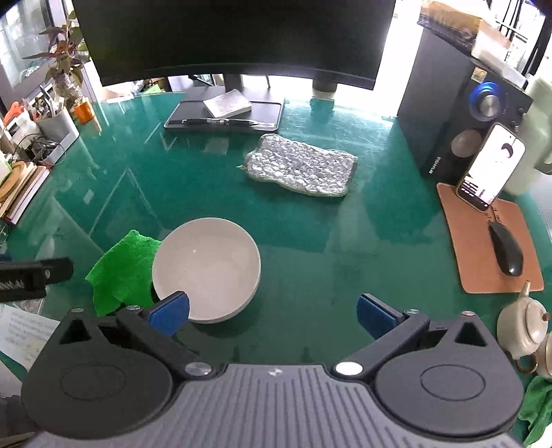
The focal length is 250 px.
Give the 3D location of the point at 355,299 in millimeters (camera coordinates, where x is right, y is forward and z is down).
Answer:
(98, 288, 80)

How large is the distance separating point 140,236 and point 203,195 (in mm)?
111

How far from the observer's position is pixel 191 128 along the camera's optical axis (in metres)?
0.445

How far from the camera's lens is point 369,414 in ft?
0.120

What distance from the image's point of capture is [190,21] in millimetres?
288

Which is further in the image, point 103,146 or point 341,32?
point 103,146

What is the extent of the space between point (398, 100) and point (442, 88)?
29.8cm

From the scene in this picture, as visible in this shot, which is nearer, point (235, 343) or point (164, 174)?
point (235, 343)

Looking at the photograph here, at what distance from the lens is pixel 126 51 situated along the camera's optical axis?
329mm

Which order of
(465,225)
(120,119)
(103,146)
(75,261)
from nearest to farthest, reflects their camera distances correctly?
(75,261) → (465,225) → (103,146) → (120,119)

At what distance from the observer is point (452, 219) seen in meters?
0.348

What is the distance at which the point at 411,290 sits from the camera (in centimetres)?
29.2

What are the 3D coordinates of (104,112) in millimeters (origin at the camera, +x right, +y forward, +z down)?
(-456, 528, -326)

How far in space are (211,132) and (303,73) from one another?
0.201 metres

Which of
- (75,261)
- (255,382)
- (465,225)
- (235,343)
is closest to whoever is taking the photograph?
(255,382)

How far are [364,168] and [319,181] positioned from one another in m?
0.096

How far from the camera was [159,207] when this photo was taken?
0.357m

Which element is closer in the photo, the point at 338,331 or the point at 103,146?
the point at 338,331

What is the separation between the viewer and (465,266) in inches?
11.91

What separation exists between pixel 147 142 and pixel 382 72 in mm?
775

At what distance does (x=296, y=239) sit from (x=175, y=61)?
1.224 feet

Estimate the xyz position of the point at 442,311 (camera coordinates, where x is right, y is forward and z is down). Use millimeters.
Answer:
(224, 274, 103)

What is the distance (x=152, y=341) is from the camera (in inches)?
2.61
